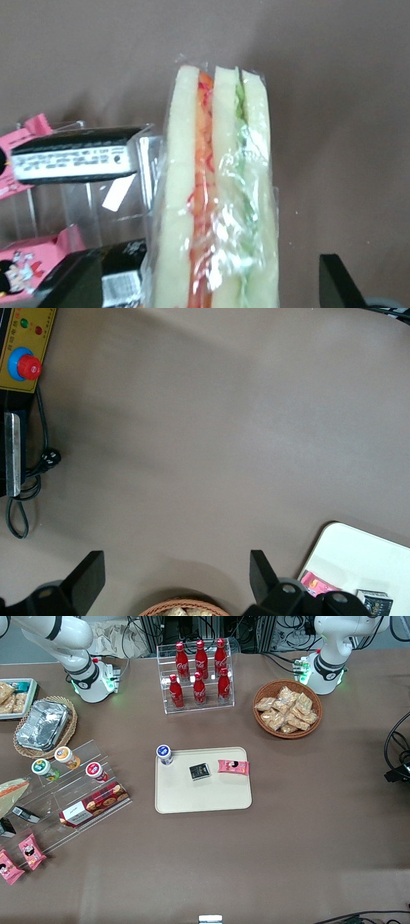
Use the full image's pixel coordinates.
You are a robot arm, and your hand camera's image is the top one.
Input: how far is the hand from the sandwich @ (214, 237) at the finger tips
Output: 1 cm
